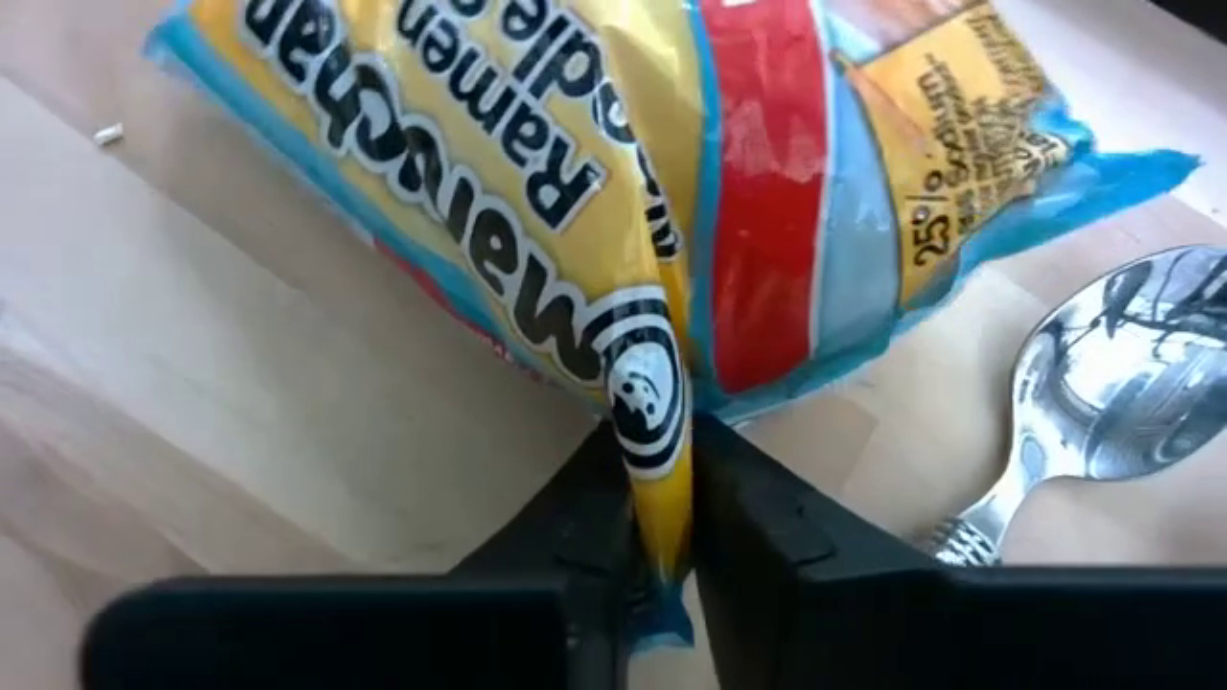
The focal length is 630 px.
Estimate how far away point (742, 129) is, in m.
0.082
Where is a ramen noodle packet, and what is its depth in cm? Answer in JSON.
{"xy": [633, 192], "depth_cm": 7.9}
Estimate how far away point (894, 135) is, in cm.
8.5
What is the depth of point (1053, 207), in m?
0.091
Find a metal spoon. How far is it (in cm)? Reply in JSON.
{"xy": [1101, 391], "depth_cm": 12.4}
